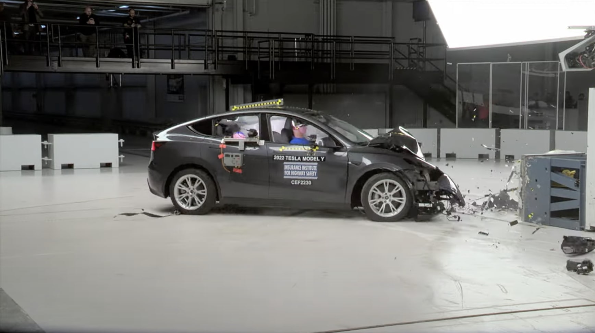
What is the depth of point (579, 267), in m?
6.281
